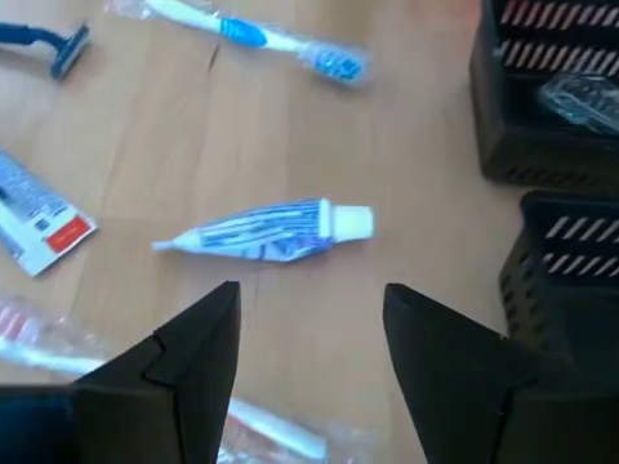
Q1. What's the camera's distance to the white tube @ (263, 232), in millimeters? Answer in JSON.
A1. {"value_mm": 184}

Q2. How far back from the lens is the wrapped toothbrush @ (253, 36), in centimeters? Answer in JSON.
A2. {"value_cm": 26.3}

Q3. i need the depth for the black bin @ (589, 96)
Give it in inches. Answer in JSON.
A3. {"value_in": 10.2}

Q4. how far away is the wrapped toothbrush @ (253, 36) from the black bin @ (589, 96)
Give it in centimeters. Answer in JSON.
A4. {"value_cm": 20.7}

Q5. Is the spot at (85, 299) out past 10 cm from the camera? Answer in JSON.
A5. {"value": true}

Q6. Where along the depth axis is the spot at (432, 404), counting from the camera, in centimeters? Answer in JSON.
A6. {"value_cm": 8.3}

